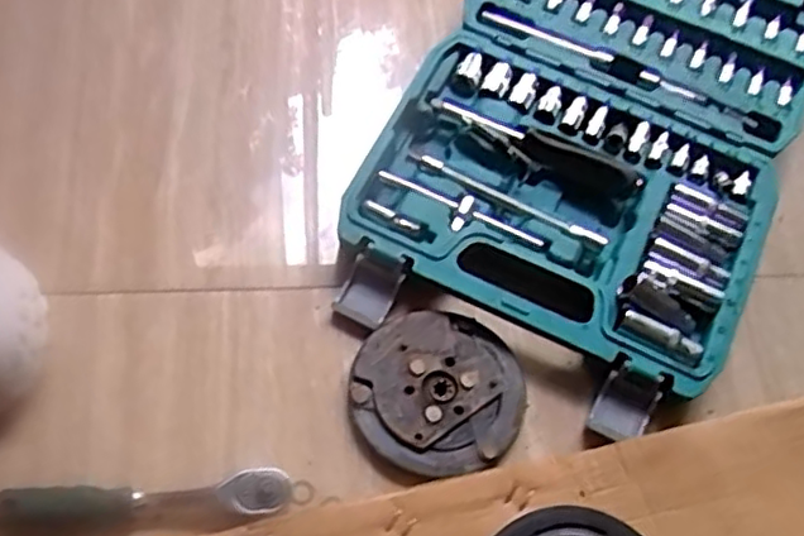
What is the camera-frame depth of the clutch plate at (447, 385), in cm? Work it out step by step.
Opposite edges: (347, 398), (527, 398)
Physical span across the view ≈ 10.4 cm
Apparent span = 527 − 347 = 180 px
Focal length ≈ 760 px
Depth = focal length × physical span ÷ apparent span = 760 × 10.4 ÷ 180 = 43.9 cm
